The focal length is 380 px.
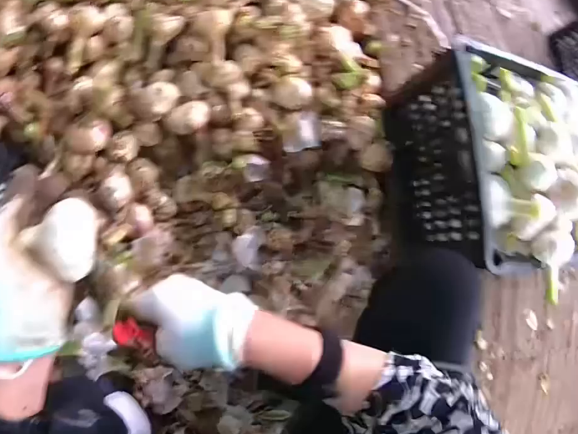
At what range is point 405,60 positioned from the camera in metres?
0.68

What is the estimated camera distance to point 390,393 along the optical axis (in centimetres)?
27.3

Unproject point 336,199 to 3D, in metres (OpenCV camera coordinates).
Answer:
(0.080, -0.029, 0.634)

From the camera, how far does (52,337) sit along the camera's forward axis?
0.698 ft

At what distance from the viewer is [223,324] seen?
0.26m

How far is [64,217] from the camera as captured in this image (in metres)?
0.25

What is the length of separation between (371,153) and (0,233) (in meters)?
0.54

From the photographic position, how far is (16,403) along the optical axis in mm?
187

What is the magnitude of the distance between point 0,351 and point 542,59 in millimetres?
1167

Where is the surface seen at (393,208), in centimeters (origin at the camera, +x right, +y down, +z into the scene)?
(19.0, -1.7, 67.6)

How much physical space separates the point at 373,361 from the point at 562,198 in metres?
0.36

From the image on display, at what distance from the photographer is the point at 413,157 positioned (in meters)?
0.60

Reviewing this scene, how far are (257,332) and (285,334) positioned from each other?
0.02 metres

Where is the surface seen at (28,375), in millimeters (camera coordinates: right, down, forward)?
(-172, 109, 199)

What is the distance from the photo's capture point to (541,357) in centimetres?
69.7

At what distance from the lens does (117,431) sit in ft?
1.42
